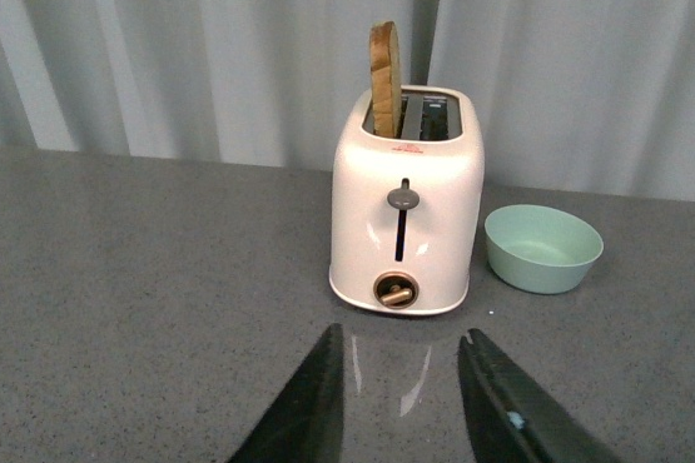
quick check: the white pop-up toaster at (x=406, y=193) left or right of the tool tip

right

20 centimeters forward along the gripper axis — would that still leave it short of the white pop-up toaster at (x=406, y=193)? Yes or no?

yes

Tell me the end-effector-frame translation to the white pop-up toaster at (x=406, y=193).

right 30 millimeters, then down 85 millimeters, then forward 257 millimeters

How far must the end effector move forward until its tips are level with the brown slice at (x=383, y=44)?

364 millimeters

